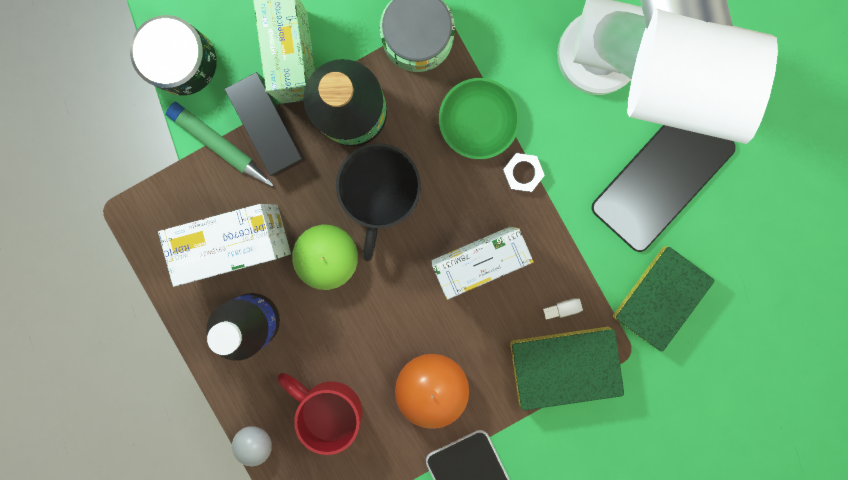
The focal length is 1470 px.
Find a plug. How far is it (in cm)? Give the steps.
Position in the image: (563, 308)
Endpoints: (544, 314), (580, 304)
Apparent size = √((580 - 544)² + (314 - 304)²) = 37 px
Physical size ≈ 4.0 cm
Distance from the camera = focal length × physical size / apparent size = 1470 × 4.0 / 37 = 158.9 cm
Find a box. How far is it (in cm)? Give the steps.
Position in the image: (481, 261)
Endpoints: (439, 279), (524, 243)
Apparent size = √((524 - 439)² + (279 - 243)²) = 92 px
Physical size ≈ 9.1 cm
Distance from the camera = focal length × physical size / apparent size = 1470 × 9.1 / 92 = 145.4 cm
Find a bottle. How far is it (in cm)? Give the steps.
Position in the image: (345, 102)
Endpoints: (319, 129), (374, 75)
Apparent size = √((374 - 319)² + (129 - 75)²) = 77 px
Physical size ≈ 7.4 cm
Distance from the camera = focal length × physical size / apparent size = 1470 × 7.4 / 77 = 141.3 cm
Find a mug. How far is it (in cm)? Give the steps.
Position in the image: (324, 414)
Endpoints: (310, 449), (322, 383)
Apparent size = √((322 - 310)² + (449 - 383)²) = 67 px
Physical size ≈ 7.1 cm
Distance from the camera = focal length × physical size / apparent size = 1470 × 7.1 / 67 = 155.8 cm
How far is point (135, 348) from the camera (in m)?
2.325
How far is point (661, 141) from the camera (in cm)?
159.4
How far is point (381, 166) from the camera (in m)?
1.599
